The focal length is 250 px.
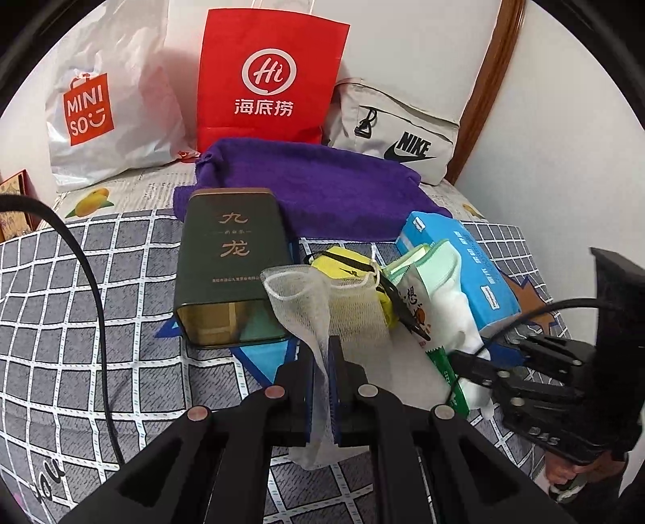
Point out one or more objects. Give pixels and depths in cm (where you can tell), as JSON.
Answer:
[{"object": "red bag", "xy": [270, 77], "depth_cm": 28.7}, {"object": "purple towel", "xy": [319, 181], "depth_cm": 36.1}, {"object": "white mesh pouch", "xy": [306, 306]}]

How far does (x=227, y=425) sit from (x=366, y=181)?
1.377ft

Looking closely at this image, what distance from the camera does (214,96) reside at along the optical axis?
29.0cm

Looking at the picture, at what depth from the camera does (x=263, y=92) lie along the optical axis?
0.305 meters

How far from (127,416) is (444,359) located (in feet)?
0.752

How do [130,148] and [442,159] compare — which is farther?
[442,159]

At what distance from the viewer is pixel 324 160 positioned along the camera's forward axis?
1.313 ft

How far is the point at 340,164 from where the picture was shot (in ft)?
1.342

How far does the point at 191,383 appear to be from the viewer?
14.4cm

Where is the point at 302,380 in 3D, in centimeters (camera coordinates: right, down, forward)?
(-0.6, 3.7, 8.5)

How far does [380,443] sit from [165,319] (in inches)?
6.98

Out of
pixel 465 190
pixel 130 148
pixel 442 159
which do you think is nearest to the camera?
pixel 130 148

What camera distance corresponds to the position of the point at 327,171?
394mm

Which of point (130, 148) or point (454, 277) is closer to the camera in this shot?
point (454, 277)

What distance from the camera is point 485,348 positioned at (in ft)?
0.493

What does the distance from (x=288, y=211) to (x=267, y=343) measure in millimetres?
128

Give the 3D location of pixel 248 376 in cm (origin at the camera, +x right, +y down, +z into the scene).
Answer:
(-4.9, 6.8, 16.0)

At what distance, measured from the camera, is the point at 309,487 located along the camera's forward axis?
0.116 meters
